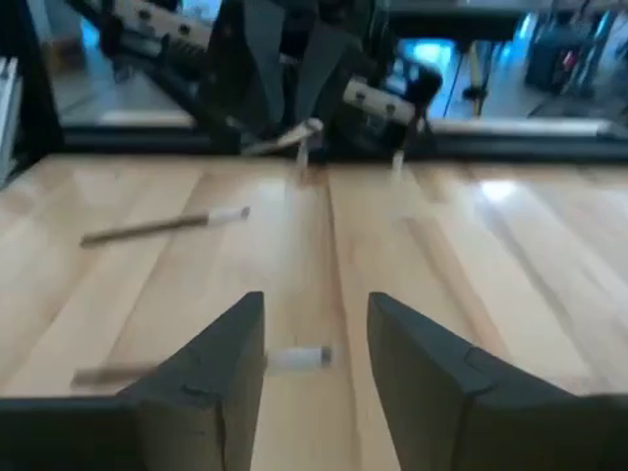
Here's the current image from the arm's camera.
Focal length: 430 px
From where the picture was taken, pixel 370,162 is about 493 mm away.
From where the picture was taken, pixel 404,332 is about 83 mm away.
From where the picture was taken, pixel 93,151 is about 482 mm away.
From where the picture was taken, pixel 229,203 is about 396 mm away.
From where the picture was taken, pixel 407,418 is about 83 mm away.
